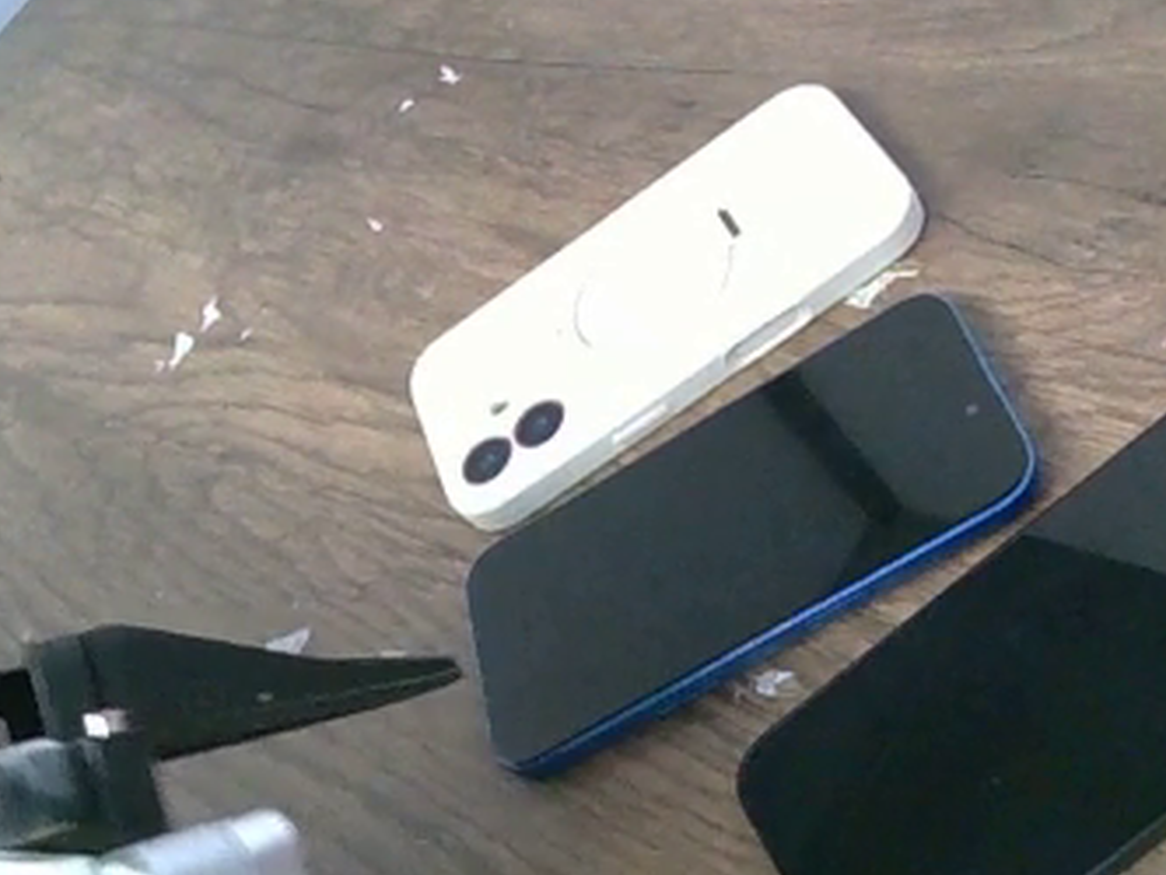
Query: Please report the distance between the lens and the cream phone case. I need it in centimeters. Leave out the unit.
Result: 37.4
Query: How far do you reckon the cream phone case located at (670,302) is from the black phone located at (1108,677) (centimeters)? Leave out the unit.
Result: 16.8
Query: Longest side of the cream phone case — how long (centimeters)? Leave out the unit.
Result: 15.1
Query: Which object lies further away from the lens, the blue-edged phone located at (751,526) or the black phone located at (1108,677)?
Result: blue-edged phone
